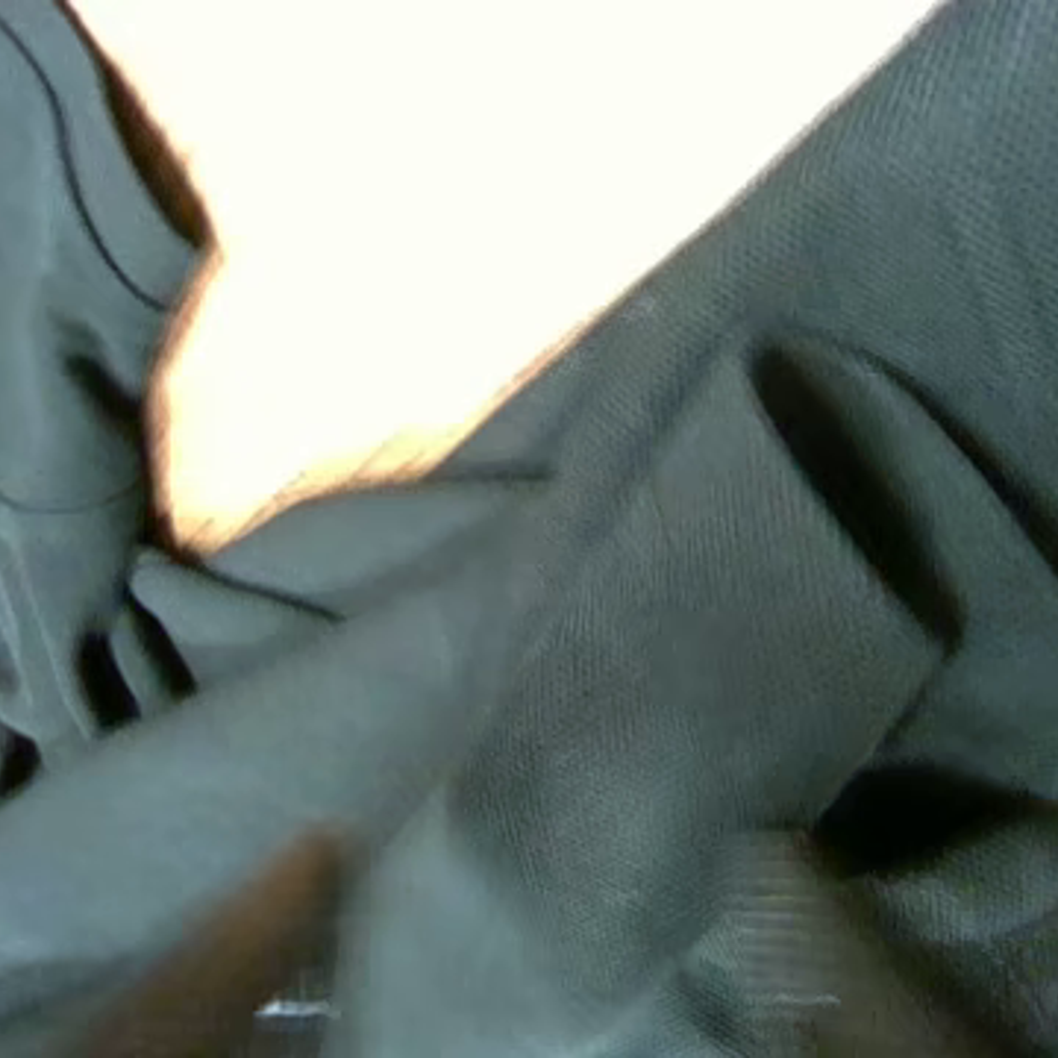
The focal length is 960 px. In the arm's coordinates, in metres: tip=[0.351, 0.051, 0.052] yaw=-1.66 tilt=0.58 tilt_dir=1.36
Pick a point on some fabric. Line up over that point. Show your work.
Fabric: at (797, 589)
Spot straight below the gripper: (662, 757)
Offset right in the image ~ 0.011 m
Offset up in the image ~ 0.022 m
Image right, in the arm's axes = (cos(yaw), sin(yaw)) = (cos(-1.66), sin(-1.66)) = (-0.089, -0.996)
Image up, in the arm's axes = (-sin(yaw), cos(yaw)) = (0.996, -0.089)
Move = offset right * image right + offset up * image up = 0.011 * (-0.089, -0.996) + 0.022 * (0.996, -0.089) = (0.021, -0.013) m
Target = tip + move = (0.351, 0.051) + (0.021, -0.013) = (0.372, 0.038) m
Distance to move = sqrt(0.021**2 + (-0.013)**2) = 0.025 m
Lined up before the move (within 0.02 m)? 0.025 >= 0.02, so no
